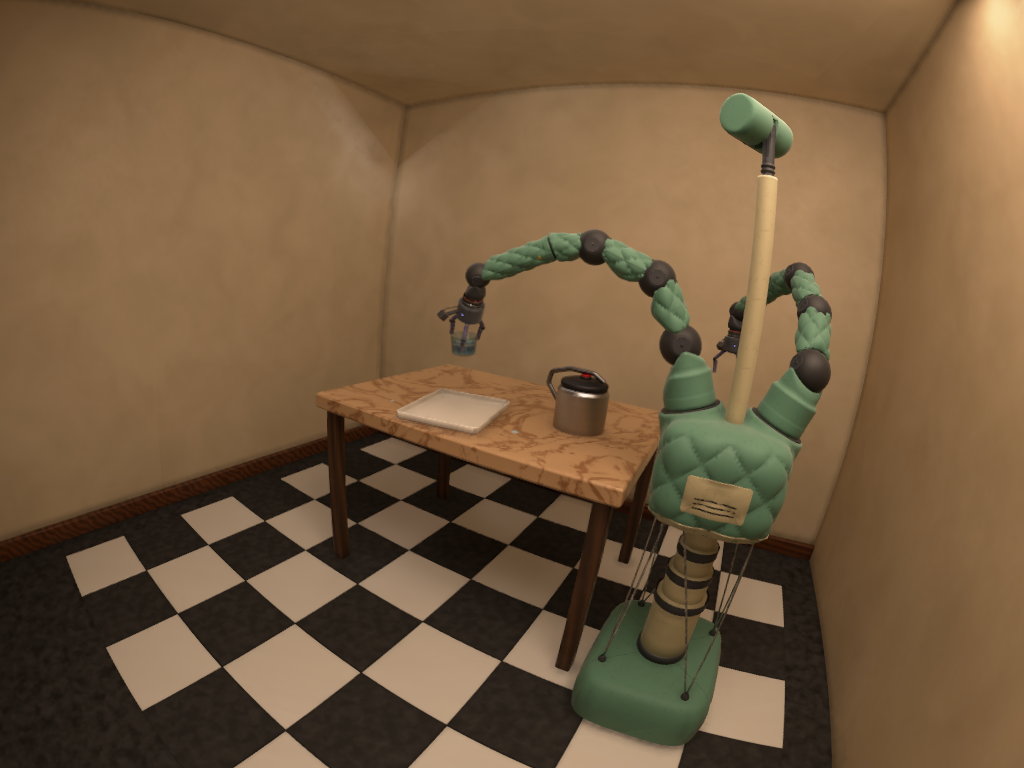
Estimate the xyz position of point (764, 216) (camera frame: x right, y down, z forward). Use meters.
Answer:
(0.605, -0.401, 0.915)

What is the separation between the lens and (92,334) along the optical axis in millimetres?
1448

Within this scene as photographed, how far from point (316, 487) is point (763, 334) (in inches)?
103.89

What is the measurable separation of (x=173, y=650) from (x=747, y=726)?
1990mm

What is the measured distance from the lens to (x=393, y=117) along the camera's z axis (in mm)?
2840

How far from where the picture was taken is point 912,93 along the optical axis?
1.127 m

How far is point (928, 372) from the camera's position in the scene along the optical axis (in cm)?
112.8

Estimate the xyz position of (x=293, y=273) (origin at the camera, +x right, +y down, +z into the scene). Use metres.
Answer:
(-1.337, -0.676, 2.487)

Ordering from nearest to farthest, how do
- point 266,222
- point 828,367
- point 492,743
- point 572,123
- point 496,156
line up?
1. point 828,367
2. point 492,743
3. point 266,222
4. point 572,123
5. point 496,156

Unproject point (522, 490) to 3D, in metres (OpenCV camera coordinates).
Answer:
(0.066, 0.665, 2.764)

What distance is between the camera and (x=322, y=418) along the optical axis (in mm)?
2949

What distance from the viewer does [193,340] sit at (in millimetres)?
1977

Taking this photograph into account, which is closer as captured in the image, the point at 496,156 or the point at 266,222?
the point at 266,222

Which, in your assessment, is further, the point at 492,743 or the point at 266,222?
the point at 266,222

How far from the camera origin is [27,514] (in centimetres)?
116.9

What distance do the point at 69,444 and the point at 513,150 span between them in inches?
117.98

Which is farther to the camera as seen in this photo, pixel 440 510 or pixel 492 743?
pixel 440 510

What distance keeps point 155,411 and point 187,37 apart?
196.0 centimetres

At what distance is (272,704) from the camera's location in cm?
101.4

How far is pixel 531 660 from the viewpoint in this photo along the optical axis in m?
1.409

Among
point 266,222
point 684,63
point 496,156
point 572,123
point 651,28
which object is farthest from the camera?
point 496,156

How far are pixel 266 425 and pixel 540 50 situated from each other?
2693 millimetres

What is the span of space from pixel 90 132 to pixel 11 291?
78.2 cm
